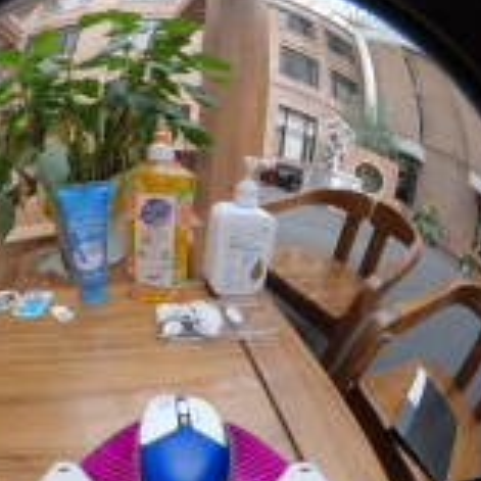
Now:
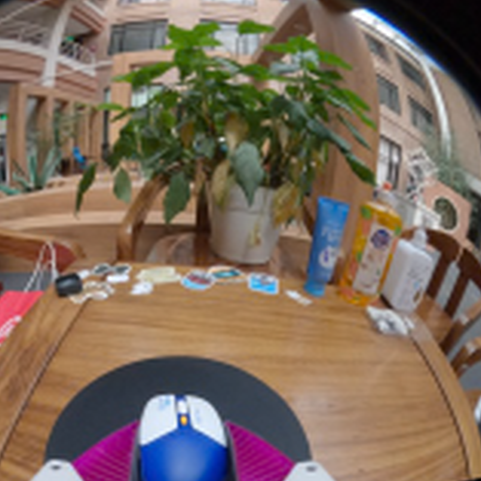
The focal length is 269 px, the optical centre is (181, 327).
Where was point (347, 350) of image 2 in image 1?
[87, 379]
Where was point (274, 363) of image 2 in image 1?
out of view
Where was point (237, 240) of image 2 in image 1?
hidden
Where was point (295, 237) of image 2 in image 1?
hidden
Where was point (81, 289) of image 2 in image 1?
out of view
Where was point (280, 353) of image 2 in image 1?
out of view
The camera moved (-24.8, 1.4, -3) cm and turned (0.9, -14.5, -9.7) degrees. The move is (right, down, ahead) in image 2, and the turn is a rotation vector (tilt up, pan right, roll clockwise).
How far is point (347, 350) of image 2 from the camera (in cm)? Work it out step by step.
Same point in image 1: (87, 379)
Lens distortion: too large to triangulate
Depth ~ 29.4 cm
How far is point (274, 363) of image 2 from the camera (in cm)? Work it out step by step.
Same point in image 1: out of view, so can't triangulate
Depth ~ 27.5 cm
